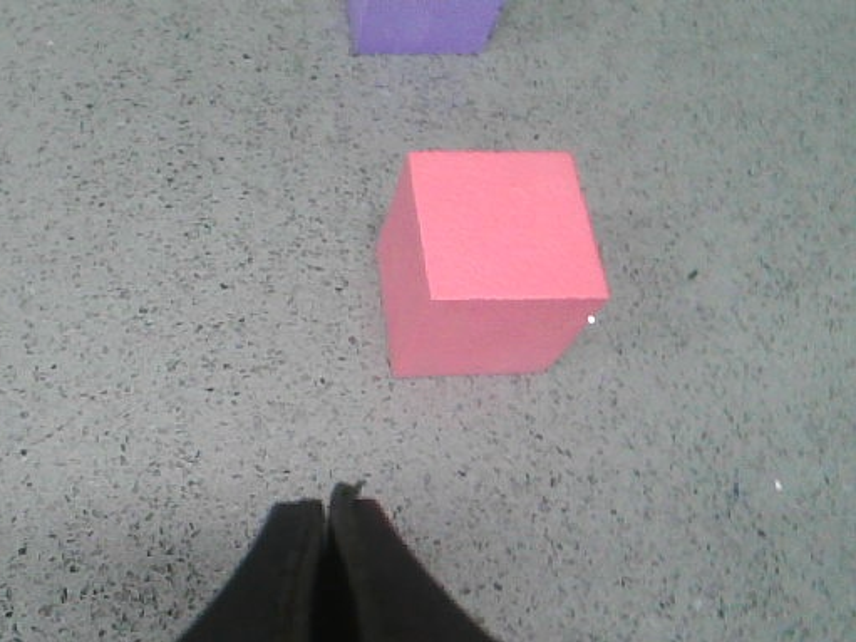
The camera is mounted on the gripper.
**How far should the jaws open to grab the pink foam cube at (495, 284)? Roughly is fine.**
~80 mm

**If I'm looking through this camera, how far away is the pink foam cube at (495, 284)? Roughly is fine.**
~260 mm

